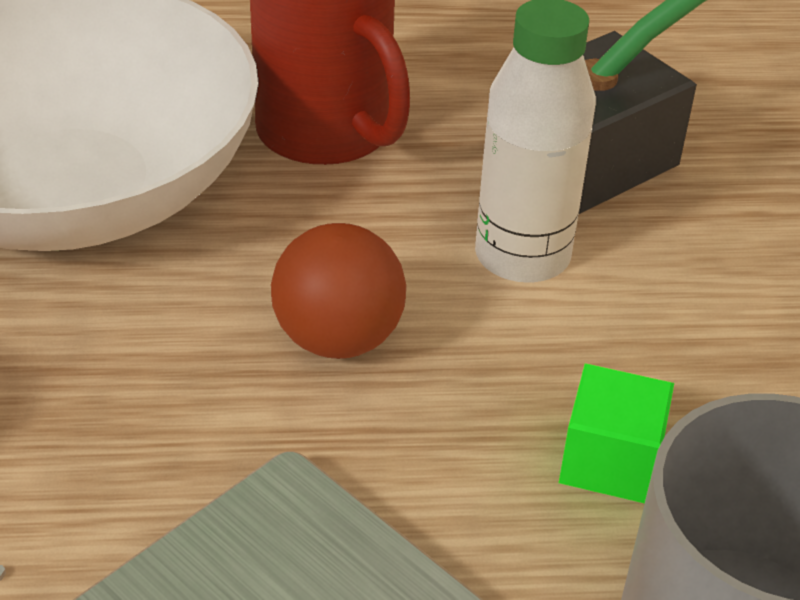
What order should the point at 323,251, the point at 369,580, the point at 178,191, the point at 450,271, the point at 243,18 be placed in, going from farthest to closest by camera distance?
1. the point at 243,18
2. the point at 450,271
3. the point at 178,191
4. the point at 323,251
5. the point at 369,580

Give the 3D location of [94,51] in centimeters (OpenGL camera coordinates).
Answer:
(-15.7, 12.8, -71.1)

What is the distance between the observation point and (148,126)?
2.288ft

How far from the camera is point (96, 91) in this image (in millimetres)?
709

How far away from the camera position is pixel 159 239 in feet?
2.111

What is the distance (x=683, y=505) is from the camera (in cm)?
49.2

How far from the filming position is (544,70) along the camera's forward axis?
563mm

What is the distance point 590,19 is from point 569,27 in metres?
0.251

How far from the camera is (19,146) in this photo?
685mm

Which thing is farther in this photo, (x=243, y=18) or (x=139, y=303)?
(x=243, y=18)

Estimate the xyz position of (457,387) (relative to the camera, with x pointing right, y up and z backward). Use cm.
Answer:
(2.4, -3.7, -58.0)

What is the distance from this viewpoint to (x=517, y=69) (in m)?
0.569

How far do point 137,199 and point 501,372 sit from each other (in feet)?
0.556

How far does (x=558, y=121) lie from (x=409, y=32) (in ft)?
0.762

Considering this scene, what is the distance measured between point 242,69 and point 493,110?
14.2 cm

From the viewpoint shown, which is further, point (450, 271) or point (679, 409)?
point (450, 271)

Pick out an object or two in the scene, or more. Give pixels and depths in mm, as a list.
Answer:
- bottle (536, 145): 578 mm
- mug (328, 78): 655 mm

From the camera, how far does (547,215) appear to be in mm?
604
